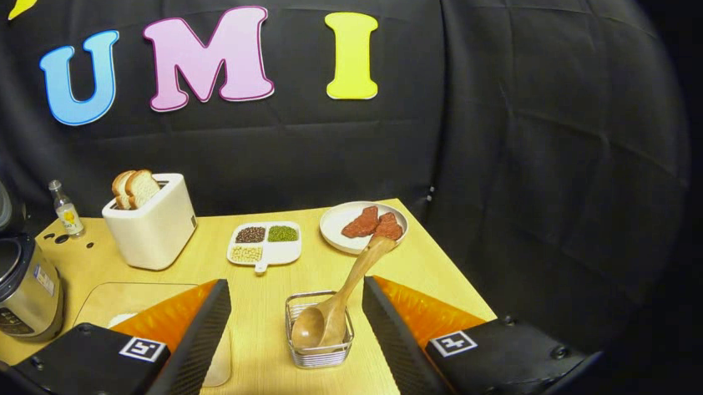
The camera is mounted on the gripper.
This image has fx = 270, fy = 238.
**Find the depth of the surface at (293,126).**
73.7 centimeters

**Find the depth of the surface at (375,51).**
73.4 centimeters

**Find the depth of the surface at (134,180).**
38.7 centimeters

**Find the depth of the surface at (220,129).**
65.5 centimeters

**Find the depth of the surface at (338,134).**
80.7 centimeters

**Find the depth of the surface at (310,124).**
75.4 centimeters

